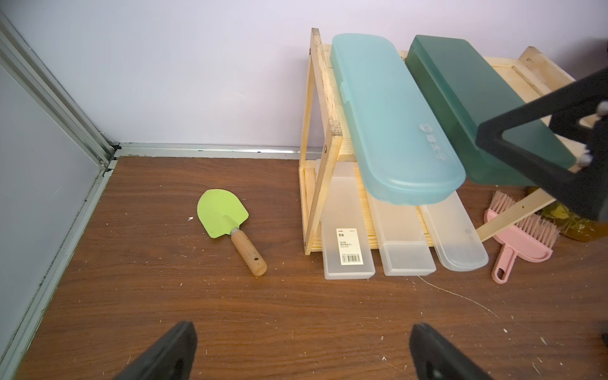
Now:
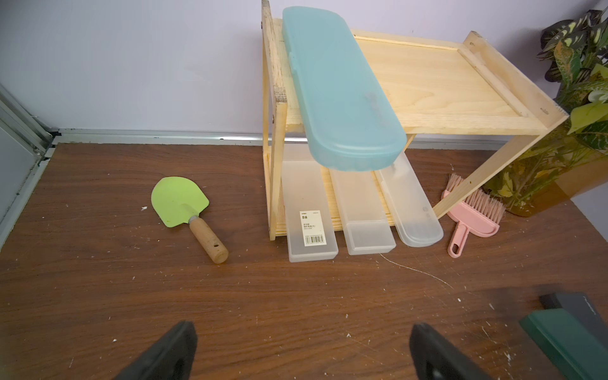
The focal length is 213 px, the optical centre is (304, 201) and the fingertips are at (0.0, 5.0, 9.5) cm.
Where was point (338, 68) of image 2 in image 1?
[390, 97]
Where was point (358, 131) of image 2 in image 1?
[415, 167]
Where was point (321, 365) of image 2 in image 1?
out of view
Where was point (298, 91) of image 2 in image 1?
[351, 122]
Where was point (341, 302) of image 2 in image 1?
[376, 323]
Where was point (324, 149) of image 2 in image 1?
[379, 184]
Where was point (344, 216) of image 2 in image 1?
[380, 235]
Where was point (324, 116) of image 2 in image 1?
[380, 150]
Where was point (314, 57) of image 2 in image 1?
[365, 87]
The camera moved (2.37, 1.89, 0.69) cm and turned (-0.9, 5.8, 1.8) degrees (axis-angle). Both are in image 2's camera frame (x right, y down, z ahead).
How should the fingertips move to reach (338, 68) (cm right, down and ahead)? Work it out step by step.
In image 1: (390, 97)
Lens distortion: small
Corrected for the turn = (390, 97) rotated by (0.9, -5.8, -1.8) degrees = (363, 94)
Disparity in y = 94 - 68 = 26 px
Pixels from centre = 94 - 201 = -107 px
Depth = (focal length × move down - pixels from centre × move ahead) / disparity = (213 × 1.89 - (-107) × 0.69) / 26 = (402.57 - (-73.83)) / 26 = 476.4 / 26 = 18.3 cm
Right of the camera ≈ 2.9 cm
Down from the camera ≈ -10.8 cm
From the fingertips = (right, down, depth) - fingertips = (2.9, -10.8, 18.3) - (0.0, 5.0, 9.5) = (2.9, -15.8, 8.8) cm
Is that point where the fingertips would close? no
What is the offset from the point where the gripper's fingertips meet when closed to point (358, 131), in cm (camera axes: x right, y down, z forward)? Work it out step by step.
In image 1: (415, 167)
Lens distortion: small, but non-square pixels can throw off triangulation
Estimated depth ≈ 15.3 cm
Right of the camera ≈ 3.9 cm
Down from the camera ≈ -4.7 cm
From the fingertips = (right, down, depth) - fingertips = (3.9, -4.7, 15.3) - (0.0, 5.0, 9.5) = (3.9, -9.7, 5.8) cm
Is that point where the fingertips would close? no
